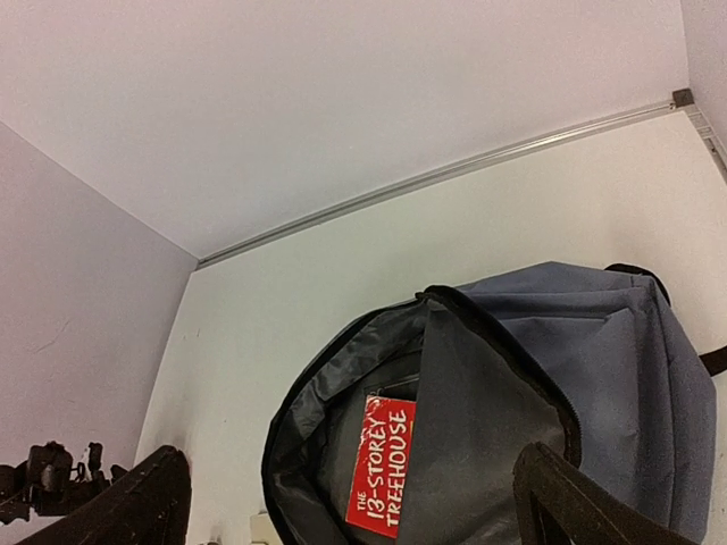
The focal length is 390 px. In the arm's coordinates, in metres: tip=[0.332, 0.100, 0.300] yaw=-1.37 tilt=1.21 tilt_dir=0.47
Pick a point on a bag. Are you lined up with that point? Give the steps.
Bag: pixel (569, 358)
Spot straight below the gripper: (549, 493)
Error right in the picture: about 0.049 m
Error up in the picture: about 0.103 m
Picture right, in the arm's axes = (cos(yaw), sin(yaw)) = (cos(-1.37), sin(-1.37)) = (0.199, -0.980)
Picture up, in the arm's axes = (-sin(yaw), cos(yaw)) = (0.980, 0.199)
Move = error right * picture right + error up * picture up = 0.049 * (0.199, -0.980) + 0.103 * (0.980, 0.199) = (0.111, -0.028) m
Target = tip + move = (0.332, 0.100) + (0.111, -0.028) = (0.443, 0.072) m
Length of the move = sqrt(0.111^2 + (-0.028)^2) = 0.114 m
Lined up (within 0.02 m)? 0.114 >= 0.02, so no
